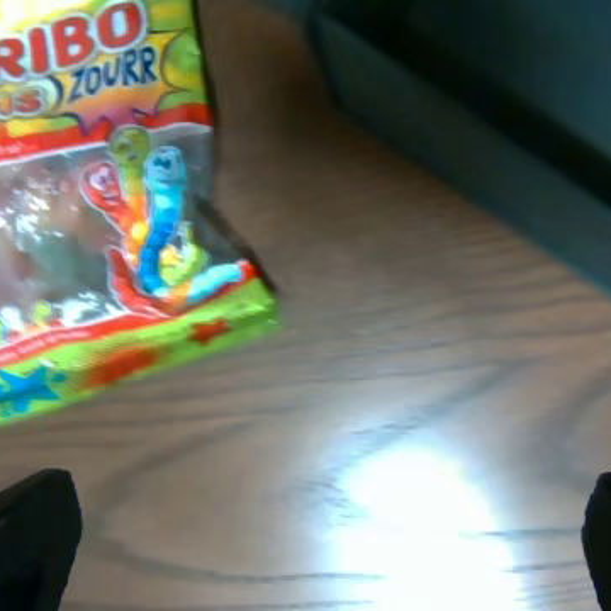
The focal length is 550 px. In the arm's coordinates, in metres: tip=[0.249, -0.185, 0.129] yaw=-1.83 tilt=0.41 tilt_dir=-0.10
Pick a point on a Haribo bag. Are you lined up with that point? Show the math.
Haribo bag: at (38, 99)
Going straight down, the gripper lands at: (345, 369)
Error right in the picture ≈ -0.115 m
Error up in the picture ≈ 0.104 m
Picture right, in the arm's axes = (cos(yaw), sin(yaw)) = (cos(-1.83), sin(-1.83)) = (-0.256, -0.967)
Picture up, in the arm's axes = (-sin(yaw), cos(yaw)) = (0.967, -0.256)
Move = error right × picture right + error up × picture up = -0.115 × (-0.256, -0.967) + 0.104 × (0.967, -0.256) = (0.130, 0.085) m
New position = tip + move = (0.249, -0.185) + (0.130, 0.085) = (0.379, -0.100) m
Distance to move = √(0.130² + 0.085²) = 0.155 m
Lined up (within 0.02 m)? 0.155 ≥ 0.02, so no
